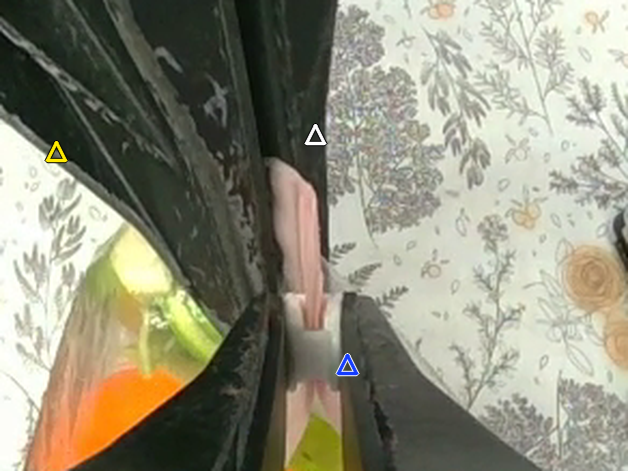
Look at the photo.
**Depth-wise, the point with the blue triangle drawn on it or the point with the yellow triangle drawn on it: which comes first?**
The nearer one is the point with the blue triangle drawn on it.

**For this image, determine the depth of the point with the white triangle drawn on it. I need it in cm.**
Depth: 14.4 centimeters.

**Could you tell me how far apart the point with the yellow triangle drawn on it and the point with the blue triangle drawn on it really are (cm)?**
Best guess: 6.7 centimeters.

